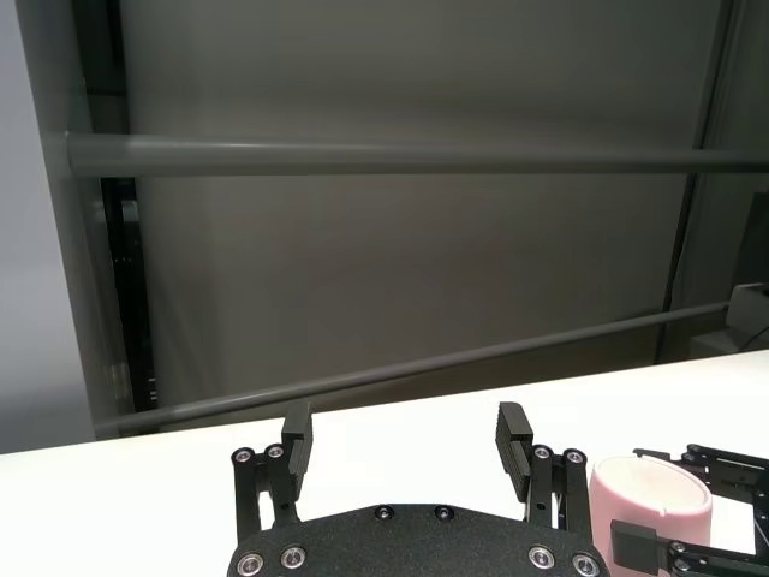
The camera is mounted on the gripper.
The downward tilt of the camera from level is 14°.
